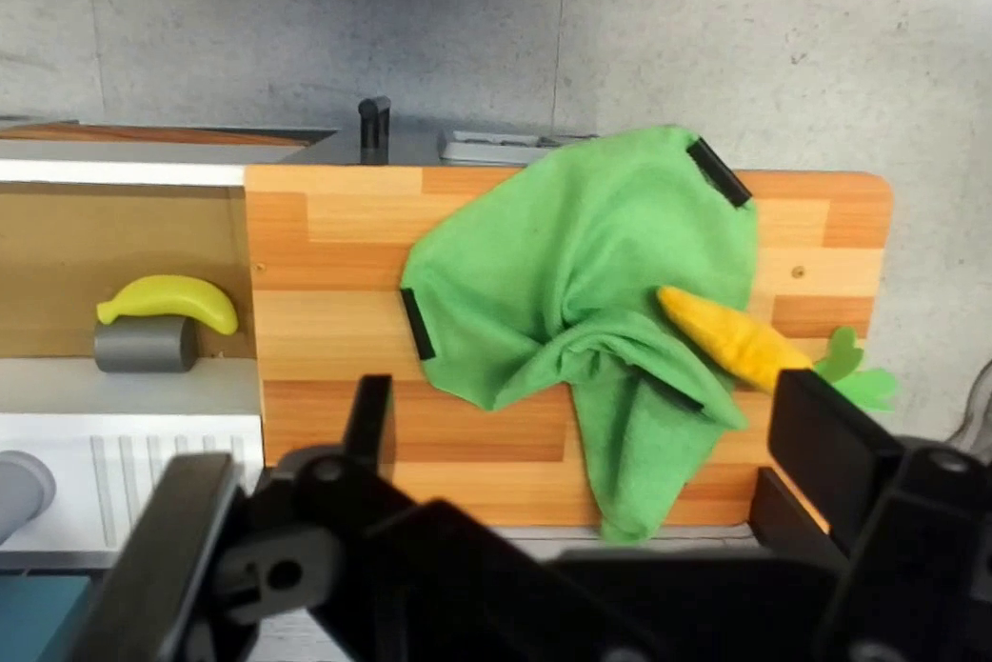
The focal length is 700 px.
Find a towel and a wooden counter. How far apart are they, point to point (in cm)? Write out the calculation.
Towel: at (506, 272), depth ≈ 39.6 cm
Wooden counter: at (335, 262), depth ≈ 42.9 cm
Offset in the image plane ≈ 10.4 cm
Depth offset = 42.9 − 39.6 = 3.3 cm
Distance = √(offset in the image plane² + depth offset²) = √(10.4² + 3.3²) = 10.9 cm
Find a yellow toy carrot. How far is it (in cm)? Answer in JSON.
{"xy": [729, 337], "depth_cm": 38.3}
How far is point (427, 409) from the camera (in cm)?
45.4
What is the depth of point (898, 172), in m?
0.931
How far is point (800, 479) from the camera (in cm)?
14.9
